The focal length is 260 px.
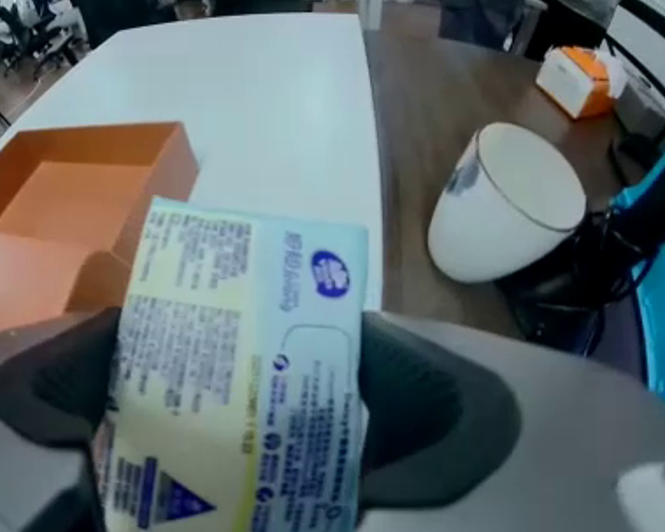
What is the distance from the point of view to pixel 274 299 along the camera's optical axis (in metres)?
0.081

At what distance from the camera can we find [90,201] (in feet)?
0.572

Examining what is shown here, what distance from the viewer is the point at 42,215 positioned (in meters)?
0.160

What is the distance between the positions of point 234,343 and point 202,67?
389 mm

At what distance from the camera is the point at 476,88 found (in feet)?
0.997

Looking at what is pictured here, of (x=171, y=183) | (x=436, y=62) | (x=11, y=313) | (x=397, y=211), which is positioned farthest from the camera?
(x=436, y=62)

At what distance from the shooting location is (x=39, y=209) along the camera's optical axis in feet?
0.528

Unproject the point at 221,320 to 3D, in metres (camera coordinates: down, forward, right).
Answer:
(0.017, 0.075, -0.031)

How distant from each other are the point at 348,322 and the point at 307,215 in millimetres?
126

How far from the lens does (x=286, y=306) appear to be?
82mm

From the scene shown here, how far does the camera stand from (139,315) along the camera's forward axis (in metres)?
0.067

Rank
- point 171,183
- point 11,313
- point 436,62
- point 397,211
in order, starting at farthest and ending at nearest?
point 436,62 → point 397,211 → point 171,183 → point 11,313

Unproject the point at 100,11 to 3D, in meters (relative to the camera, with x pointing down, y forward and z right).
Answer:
(-1.122, 0.510, -0.989)

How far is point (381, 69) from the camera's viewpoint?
299 mm

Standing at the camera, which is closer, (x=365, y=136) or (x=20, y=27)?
(x=365, y=136)

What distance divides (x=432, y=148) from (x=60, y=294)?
30.7cm

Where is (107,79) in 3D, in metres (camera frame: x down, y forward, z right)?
(-0.293, 0.253, -0.357)

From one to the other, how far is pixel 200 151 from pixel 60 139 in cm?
16.2

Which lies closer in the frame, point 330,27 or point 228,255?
point 228,255

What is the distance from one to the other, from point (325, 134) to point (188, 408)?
9.40 inches

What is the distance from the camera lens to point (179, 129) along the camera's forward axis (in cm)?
15.6

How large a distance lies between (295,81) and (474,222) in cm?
26.0
